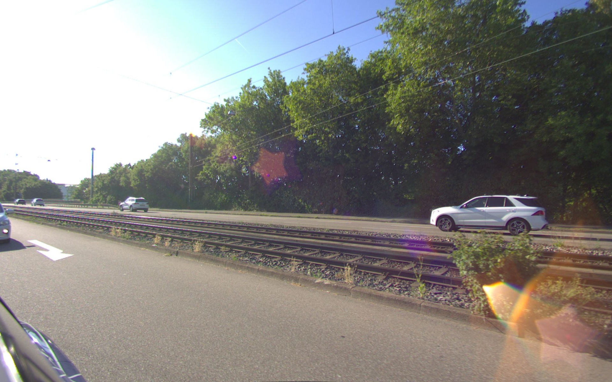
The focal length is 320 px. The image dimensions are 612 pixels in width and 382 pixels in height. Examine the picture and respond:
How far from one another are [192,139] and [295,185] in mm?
28101

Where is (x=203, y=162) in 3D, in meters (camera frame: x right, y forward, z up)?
(-13.97, 45.45, 3.76)

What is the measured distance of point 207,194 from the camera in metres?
44.7

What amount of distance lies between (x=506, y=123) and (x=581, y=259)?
19.2 m

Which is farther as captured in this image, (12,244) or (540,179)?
(540,179)

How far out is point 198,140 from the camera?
50697 millimetres

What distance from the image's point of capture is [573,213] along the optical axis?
12.3 metres

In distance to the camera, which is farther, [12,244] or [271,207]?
[271,207]

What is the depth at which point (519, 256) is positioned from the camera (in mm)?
8219

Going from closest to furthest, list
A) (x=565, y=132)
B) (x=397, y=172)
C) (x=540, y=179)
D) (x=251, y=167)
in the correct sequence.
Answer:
1. (x=565, y=132)
2. (x=540, y=179)
3. (x=397, y=172)
4. (x=251, y=167)

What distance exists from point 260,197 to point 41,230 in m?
23.5

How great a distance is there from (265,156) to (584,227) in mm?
28259

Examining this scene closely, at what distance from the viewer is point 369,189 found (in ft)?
94.4

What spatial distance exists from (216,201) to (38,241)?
104 ft

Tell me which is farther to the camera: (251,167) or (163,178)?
(163,178)

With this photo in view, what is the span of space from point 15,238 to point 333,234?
39.5 ft

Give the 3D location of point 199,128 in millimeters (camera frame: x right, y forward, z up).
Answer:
(-11829, 36790, 6879)

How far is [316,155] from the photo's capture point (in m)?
29.5

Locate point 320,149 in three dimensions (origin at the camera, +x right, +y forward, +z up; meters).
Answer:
(1.75, 29.02, 3.62)

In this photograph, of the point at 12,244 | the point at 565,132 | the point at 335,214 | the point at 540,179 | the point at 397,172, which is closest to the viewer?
the point at 12,244

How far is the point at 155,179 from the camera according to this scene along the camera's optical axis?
50820 mm

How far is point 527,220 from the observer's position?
43.5 ft

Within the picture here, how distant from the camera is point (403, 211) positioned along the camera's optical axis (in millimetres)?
26593
